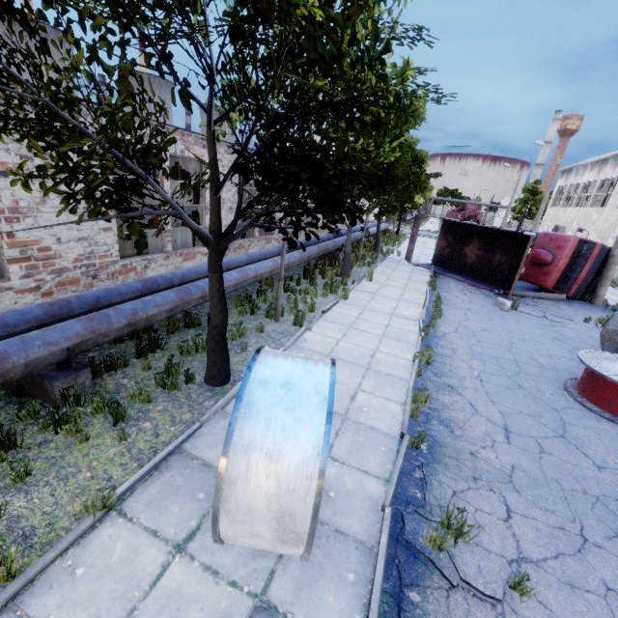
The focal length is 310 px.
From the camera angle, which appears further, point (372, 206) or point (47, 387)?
point (372, 206)

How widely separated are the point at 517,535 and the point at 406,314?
25.3 ft

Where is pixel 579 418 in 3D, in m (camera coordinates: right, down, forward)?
(5.76, 2.33, 6.57)

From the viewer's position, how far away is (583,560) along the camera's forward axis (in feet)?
12.5

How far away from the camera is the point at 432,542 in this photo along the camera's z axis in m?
3.65

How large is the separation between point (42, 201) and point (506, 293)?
1800cm

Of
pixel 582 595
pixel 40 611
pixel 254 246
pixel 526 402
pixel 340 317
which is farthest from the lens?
pixel 254 246

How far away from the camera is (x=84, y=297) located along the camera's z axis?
20.0 feet

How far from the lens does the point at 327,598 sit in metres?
3.13

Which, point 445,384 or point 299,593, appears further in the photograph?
point 445,384

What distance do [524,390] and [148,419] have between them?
8091 millimetres

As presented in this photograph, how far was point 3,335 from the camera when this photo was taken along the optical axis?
4.89 metres

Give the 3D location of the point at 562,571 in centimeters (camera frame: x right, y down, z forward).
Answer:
(300, 310, 365)

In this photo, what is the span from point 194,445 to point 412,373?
16.0 feet

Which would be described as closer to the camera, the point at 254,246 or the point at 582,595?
the point at 582,595

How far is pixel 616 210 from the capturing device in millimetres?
25078

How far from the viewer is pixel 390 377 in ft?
23.5

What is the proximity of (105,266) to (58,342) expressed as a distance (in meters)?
4.63

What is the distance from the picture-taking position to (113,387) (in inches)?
222

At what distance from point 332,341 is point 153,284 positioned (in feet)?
15.6

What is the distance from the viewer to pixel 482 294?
599 inches

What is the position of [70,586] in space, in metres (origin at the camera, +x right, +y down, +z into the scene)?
(-2.29, 2.66, 2.96)

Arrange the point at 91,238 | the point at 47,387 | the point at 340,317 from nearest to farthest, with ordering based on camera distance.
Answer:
the point at 47,387
the point at 91,238
the point at 340,317
